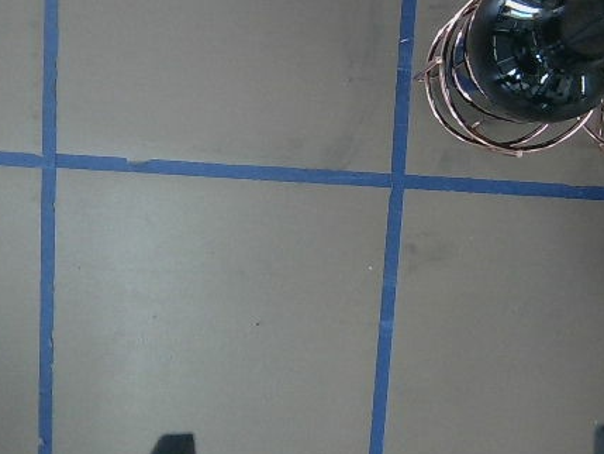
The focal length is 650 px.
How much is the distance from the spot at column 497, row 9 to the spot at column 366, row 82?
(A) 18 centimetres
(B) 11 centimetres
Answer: A
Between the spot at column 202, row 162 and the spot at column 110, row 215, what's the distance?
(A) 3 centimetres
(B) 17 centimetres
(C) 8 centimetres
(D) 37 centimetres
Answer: C
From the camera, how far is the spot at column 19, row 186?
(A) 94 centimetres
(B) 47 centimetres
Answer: B
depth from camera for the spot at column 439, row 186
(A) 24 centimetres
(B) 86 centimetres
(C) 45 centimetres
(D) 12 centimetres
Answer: C
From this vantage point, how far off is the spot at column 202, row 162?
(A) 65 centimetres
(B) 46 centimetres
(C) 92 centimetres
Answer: B
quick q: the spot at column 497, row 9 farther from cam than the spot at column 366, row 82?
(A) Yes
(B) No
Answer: B
